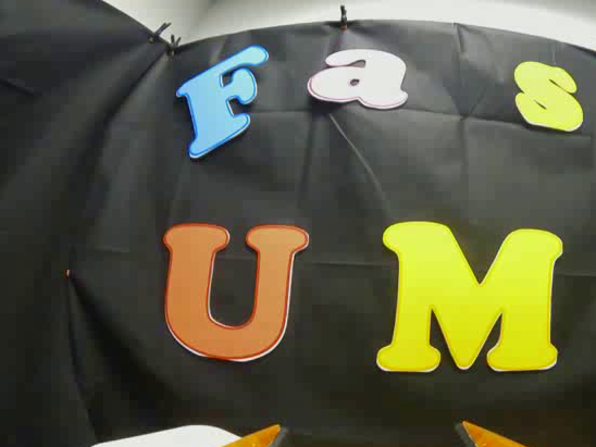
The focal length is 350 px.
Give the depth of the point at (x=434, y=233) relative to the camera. 58.5 cm
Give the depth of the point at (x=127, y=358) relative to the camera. 66.2 cm
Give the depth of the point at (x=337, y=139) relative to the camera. 72.9 cm
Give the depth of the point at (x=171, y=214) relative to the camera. 76.9 cm
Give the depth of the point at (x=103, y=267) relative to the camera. 73.4 cm
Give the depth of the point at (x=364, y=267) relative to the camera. 60.1 cm
